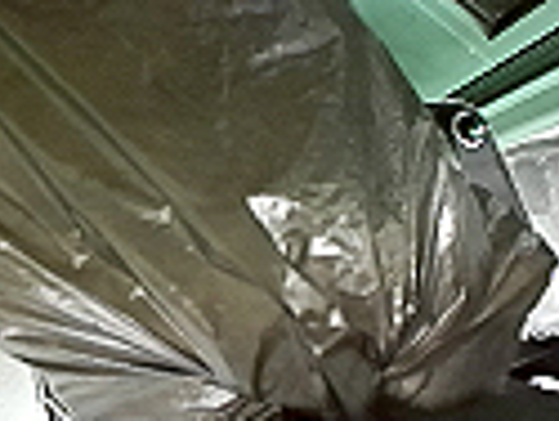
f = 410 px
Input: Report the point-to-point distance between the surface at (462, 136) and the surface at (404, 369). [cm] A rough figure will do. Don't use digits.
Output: fifty-five centimetres
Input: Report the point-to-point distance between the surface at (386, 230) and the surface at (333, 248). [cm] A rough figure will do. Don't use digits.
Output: two centimetres
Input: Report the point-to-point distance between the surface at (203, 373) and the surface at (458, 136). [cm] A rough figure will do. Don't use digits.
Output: fifty-seven centimetres
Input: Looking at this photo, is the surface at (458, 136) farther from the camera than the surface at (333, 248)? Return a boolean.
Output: true
